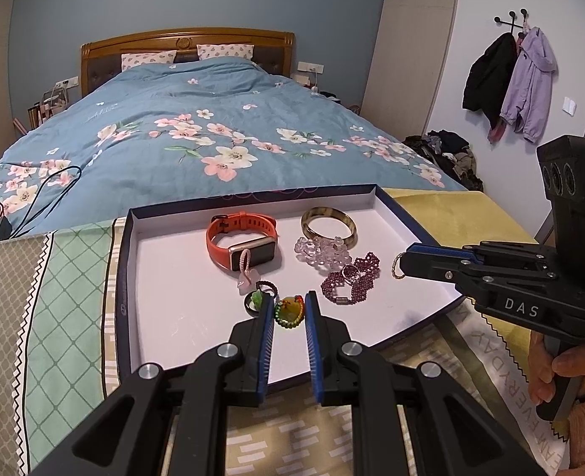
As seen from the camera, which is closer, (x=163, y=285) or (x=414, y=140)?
(x=163, y=285)

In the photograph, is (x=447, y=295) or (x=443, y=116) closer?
(x=447, y=295)

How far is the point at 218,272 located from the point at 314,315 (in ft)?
0.45

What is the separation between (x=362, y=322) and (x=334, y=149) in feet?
2.11

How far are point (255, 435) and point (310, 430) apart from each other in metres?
0.04

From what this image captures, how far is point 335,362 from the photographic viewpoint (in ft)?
0.26

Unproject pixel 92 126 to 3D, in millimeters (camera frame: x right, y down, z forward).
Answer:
(-690, -382, 634)

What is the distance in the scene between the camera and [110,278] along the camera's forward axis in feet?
0.62

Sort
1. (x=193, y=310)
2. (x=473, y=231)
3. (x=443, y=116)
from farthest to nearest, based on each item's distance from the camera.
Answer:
(x=443, y=116), (x=473, y=231), (x=193, y=310)

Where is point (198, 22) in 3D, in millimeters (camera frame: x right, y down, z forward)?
(-748, -1729, 1441)

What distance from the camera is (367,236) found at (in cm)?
29.1

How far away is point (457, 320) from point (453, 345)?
1.26 inches

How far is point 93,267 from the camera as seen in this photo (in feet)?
0.63

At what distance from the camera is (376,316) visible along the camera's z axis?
0.21 metres

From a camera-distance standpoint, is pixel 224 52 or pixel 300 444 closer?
pixel 300 444

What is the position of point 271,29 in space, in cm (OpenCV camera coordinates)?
(-16.7, -177.0, 168.0)

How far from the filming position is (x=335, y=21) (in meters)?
1.75

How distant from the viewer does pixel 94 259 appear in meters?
0.20

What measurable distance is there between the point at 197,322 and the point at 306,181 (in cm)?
39.2

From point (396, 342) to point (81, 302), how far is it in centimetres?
27.0

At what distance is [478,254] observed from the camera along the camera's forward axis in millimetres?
158

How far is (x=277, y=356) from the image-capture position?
0.560ft

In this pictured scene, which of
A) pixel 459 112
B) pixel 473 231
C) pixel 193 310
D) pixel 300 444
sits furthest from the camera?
pixel 459 112
